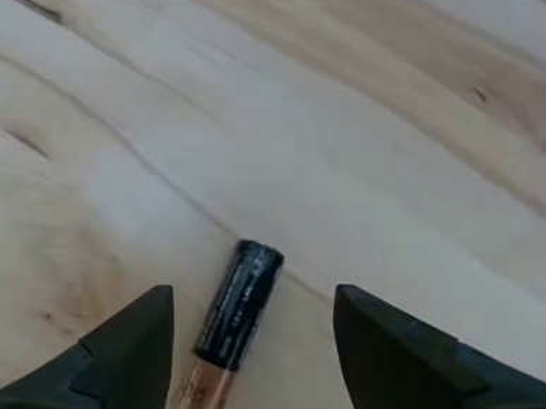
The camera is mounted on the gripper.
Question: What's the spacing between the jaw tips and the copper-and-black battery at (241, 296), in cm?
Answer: 1.3 cm.

